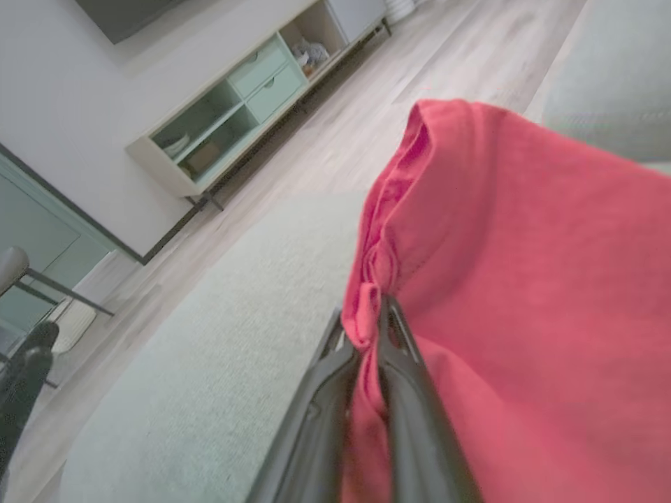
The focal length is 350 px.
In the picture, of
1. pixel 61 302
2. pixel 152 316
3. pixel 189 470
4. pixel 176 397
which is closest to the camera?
pixel 189 470

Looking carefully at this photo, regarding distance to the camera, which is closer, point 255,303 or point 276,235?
point 255,303

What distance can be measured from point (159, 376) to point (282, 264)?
0.181m

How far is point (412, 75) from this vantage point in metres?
1.800

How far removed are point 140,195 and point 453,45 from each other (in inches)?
71.36

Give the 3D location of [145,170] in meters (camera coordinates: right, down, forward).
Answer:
(-1.006, -0.426, 1.942)

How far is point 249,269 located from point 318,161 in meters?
1.327

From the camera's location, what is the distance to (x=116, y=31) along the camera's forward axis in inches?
67.21

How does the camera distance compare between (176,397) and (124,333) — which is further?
(124,333)

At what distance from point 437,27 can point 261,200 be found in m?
1.560

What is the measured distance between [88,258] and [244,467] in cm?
253.3

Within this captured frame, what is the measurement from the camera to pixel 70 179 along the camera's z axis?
1758mm

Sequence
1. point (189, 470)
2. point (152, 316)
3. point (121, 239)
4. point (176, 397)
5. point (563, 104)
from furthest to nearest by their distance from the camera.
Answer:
point (121, 239)
point (152, 316)
point (563, 104)
point (176, 397)
point (189, 470)

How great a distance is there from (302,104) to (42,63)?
150.4cm

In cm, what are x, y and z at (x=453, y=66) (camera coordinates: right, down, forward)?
(53.7, -84.5, 158.7)

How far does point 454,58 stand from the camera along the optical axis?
64.53 inches

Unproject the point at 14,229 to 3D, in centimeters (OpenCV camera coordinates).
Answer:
(-174.8, -11.8, 196.6)

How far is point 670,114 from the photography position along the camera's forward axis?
29.3cm

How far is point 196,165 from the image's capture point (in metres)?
1.998

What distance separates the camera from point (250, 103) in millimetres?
1988

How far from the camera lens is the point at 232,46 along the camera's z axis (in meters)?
2.166

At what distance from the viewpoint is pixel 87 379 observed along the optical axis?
1.463 m

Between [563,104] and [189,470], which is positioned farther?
[563,104]
